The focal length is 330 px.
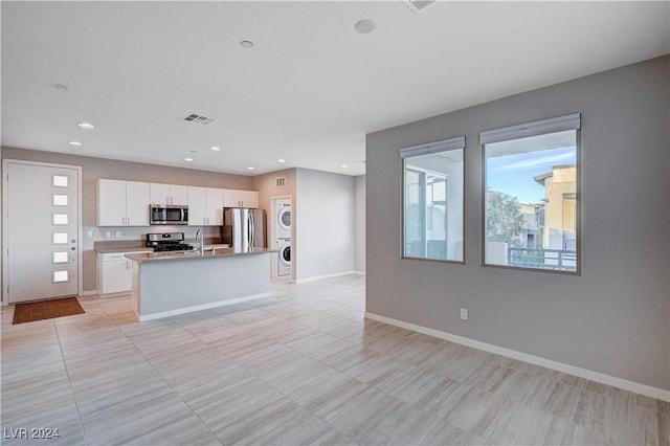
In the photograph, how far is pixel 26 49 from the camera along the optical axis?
2361 millimetres

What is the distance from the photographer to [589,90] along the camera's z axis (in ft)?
9.22

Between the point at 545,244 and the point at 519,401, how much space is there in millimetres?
1422

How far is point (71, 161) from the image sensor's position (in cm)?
588

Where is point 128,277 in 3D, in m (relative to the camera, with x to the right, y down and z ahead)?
(-3.78, 1.01, 5.99)

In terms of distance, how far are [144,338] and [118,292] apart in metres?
2.68

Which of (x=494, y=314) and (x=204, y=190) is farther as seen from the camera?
(x=204, y=190)

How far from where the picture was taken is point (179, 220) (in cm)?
684

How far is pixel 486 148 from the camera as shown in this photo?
3.46m

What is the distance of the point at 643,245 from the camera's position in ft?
8.37

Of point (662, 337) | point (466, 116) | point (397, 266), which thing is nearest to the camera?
point (662, 337)

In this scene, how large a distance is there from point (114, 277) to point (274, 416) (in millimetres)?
4993

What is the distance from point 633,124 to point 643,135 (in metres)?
0.12

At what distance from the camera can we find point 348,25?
6.95 feet

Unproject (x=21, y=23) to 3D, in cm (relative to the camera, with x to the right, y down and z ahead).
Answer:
(-198, -126, 207)

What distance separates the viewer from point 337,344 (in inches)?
141

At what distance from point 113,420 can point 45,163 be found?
5350mm

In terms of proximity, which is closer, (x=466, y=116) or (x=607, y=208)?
(x=607, y=208)

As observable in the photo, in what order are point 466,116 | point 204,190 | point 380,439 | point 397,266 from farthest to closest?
1. point 204,190
2. point 397,266
3. point 466,116
4. point 380,439

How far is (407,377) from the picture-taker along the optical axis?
2.85m

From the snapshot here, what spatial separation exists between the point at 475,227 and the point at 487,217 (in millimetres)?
158

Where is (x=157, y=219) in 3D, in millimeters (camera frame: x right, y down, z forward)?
(-3532, -73, 6520)

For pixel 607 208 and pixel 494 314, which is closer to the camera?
pixel 607 208
